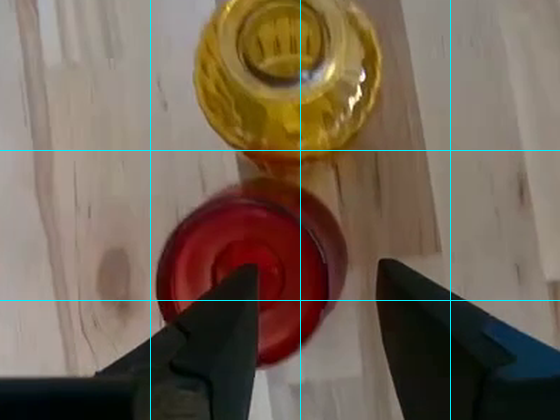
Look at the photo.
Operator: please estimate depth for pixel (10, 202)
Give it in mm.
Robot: 223
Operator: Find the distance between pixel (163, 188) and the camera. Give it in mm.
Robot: 220
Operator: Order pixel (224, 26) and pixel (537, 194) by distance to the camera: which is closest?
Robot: pixel (224, 26)
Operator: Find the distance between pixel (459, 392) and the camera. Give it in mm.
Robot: 69
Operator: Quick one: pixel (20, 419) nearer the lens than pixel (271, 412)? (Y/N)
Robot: Y.
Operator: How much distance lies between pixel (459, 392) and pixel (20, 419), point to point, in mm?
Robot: 58
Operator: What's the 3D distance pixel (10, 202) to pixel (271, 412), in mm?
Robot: 160
